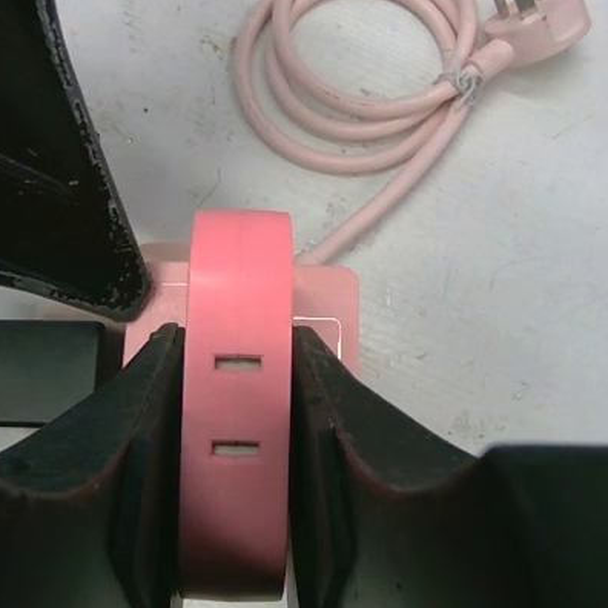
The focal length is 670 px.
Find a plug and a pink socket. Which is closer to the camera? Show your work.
Plug: pixel (538, 25), depth ~ 24.8 cm
Pink socket: pixel (240, 260), depth ~ 10.5 cm
Compare the depths: 10.5 < 24.8
Closer: pink socket
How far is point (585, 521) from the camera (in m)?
0.031
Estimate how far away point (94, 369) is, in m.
0.184
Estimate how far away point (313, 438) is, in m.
0.087
